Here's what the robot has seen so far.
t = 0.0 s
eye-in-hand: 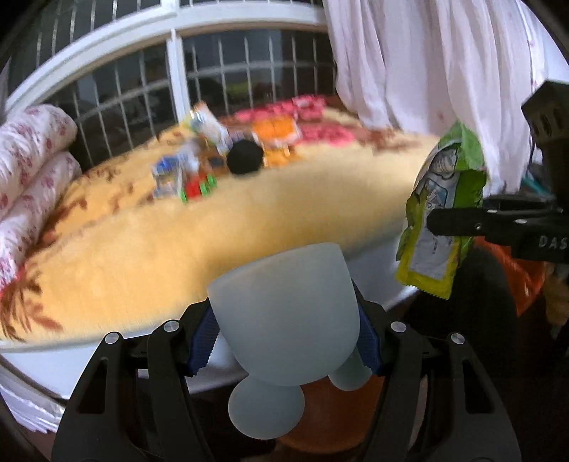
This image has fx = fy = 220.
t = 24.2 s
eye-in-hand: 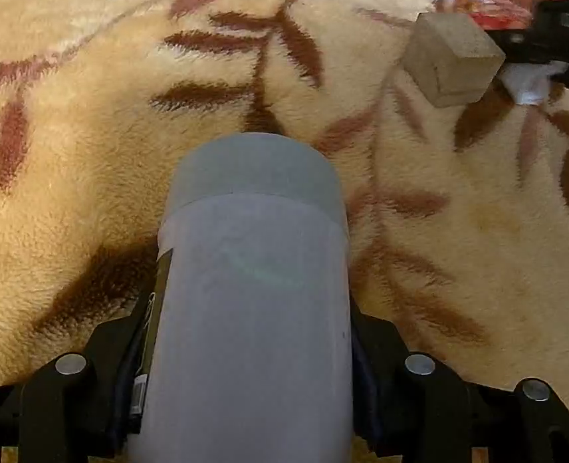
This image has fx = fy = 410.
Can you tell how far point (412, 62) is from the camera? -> 191 mm from the camera.
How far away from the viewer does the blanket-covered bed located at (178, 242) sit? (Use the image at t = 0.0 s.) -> Approximately 204 mm.
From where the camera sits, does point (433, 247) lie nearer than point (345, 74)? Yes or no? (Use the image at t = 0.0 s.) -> Yes.
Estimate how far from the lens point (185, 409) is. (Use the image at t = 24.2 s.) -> Roughly 65 mm.
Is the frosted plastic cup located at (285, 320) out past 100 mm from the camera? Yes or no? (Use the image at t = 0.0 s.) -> No.
